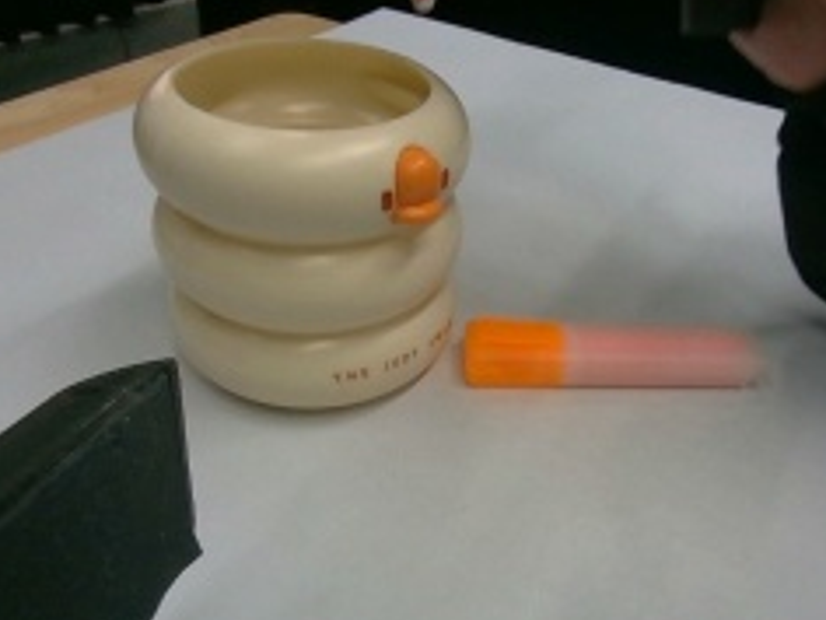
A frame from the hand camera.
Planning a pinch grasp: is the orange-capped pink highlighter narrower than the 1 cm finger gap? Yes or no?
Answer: no
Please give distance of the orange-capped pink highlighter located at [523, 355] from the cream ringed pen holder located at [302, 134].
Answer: ~11.3 cm
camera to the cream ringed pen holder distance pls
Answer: ~20.5 cm
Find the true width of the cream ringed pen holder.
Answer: ~9.6 cm
